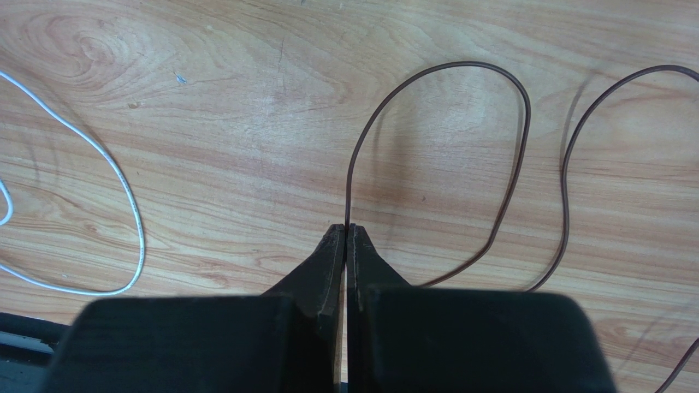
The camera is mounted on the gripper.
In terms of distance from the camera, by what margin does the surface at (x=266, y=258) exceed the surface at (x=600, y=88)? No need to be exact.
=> 45 millimetres
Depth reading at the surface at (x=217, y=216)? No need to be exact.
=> 176 millimetres
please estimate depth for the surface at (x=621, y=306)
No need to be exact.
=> 172 millimetres
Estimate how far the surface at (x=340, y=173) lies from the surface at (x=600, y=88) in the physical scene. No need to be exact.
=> 111 millimetres
